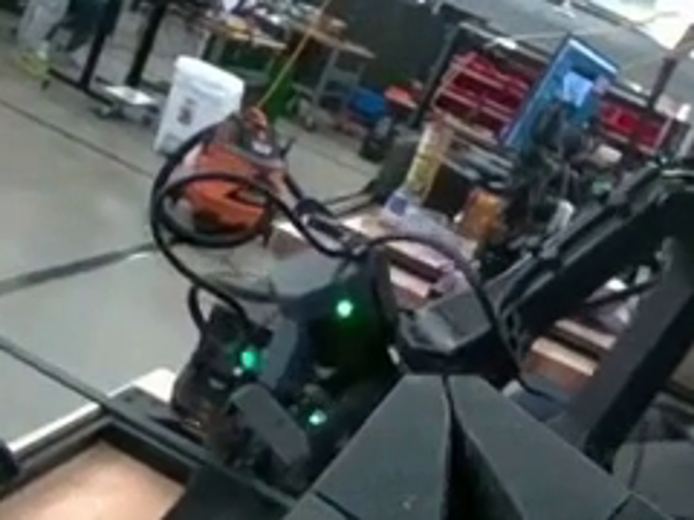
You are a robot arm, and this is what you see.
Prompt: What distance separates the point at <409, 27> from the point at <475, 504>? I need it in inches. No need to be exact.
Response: 207 inches

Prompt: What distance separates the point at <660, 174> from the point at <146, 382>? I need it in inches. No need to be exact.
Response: 21 inches

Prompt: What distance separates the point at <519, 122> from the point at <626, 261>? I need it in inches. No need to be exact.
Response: 93 inches

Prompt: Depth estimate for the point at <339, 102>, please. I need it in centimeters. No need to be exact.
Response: 523 centimeters or so.

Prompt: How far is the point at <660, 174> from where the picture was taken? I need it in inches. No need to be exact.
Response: Close to 26 inches.

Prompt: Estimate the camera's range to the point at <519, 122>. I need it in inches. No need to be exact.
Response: The camera is 115 inches from the point at <519, 122>.

